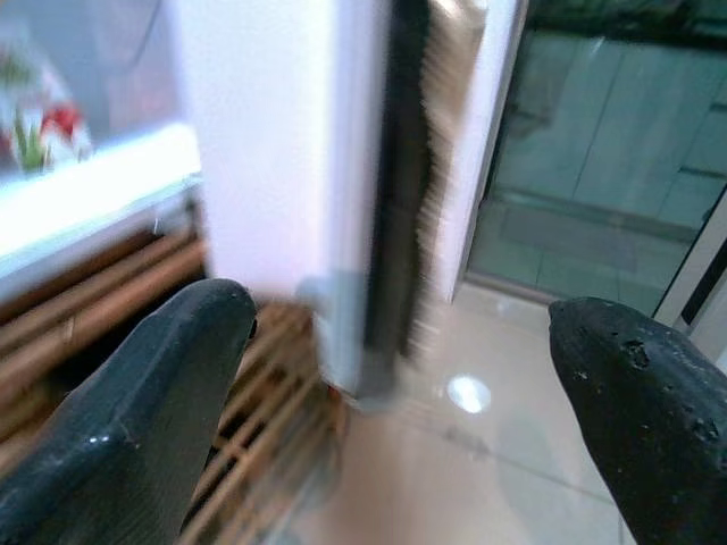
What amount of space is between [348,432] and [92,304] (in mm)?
748

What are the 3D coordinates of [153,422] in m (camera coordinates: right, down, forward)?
(-0.028, 0.021, 0.060)

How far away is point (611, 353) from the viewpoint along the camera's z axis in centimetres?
7.6

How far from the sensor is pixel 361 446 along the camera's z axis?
0.95 m

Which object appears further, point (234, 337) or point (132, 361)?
point (234, 337)

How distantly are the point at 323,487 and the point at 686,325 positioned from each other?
1082 mm

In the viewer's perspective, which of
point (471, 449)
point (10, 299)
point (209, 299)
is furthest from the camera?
point (471, 449)

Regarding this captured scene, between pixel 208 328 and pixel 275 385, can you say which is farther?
pixel 275 385

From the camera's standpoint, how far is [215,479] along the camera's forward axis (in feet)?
1.98

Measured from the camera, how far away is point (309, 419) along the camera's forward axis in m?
0.86

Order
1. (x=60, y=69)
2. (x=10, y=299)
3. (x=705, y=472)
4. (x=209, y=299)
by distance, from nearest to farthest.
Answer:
(x=705, y=472) < (x=209, y=299) < (x=10, y=299) < (x=60, y=69)

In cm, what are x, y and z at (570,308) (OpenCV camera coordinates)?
(4.2, 0.8, 9.2)

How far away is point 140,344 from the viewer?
0.07m

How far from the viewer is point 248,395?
647mm

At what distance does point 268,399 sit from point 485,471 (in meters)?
0.51

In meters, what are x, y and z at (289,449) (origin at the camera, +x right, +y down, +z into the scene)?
(-0.137, 0.335, 0.836)

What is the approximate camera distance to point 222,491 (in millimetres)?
587

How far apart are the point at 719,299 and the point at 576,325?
1366 millimetres

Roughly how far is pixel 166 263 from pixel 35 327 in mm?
107

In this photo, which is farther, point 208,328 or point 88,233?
point 88,233

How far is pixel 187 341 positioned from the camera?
7.1cm

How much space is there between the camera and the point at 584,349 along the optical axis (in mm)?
84
